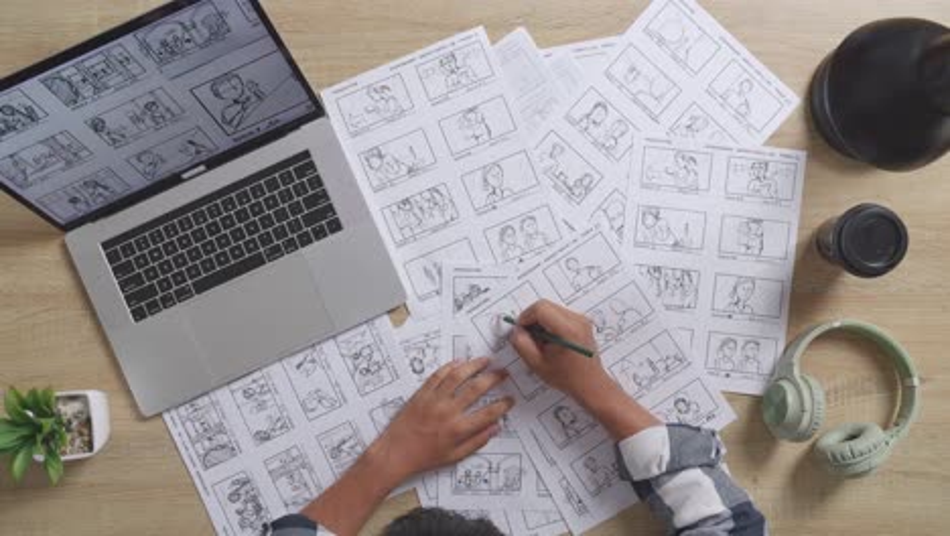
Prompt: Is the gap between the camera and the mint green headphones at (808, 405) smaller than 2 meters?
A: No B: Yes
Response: B

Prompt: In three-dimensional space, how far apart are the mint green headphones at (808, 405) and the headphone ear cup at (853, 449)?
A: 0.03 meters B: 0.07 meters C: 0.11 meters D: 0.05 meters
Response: B

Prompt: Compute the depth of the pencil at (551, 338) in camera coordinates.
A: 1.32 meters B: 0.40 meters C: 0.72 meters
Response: A

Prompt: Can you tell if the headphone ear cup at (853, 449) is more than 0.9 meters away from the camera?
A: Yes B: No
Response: A

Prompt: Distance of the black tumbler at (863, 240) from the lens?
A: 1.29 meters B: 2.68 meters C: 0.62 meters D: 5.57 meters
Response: A

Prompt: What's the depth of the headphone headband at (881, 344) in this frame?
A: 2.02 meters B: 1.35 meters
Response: B

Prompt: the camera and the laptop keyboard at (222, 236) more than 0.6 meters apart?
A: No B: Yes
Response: B

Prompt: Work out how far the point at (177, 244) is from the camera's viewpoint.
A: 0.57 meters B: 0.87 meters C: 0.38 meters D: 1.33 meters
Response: D

